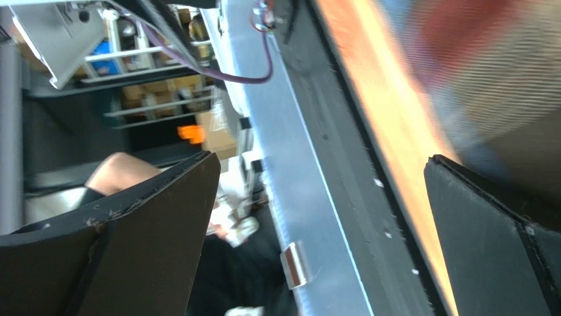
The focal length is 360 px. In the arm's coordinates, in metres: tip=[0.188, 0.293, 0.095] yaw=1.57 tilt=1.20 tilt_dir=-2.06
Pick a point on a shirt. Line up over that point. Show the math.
Shirt: at (559, 24)
Going straight down, the gripper lands at: (481, 120)
Offset right in the image ≈ 0.029 m
Offset up in the image ≈ 0.052 m
Image right, in the arm's axes = (cos(yaw), sin(yaw)) = (cos(1.57), sin(1.57)) = (0.001, 1.000)
Image up, in the arm's axes = (-sin(yaw), cos(yaw)) = (-1.000, 0.001)
Move = offset right × image right + offset up × image up = 0.029 × (0.001, 1.000) + 0.052 × (-1.000, 0.001) = (-0.052, 0.029) m
Target = tip + move = (0.188, 0.293) + (-0.052, 0.029) = (0.136, 0.322) m
Distance to move = √((-0.052)² + 0.029²) = 0.060 m
Lined up already (within 0.02 m)? 0.060 ≥ 0.02, so no
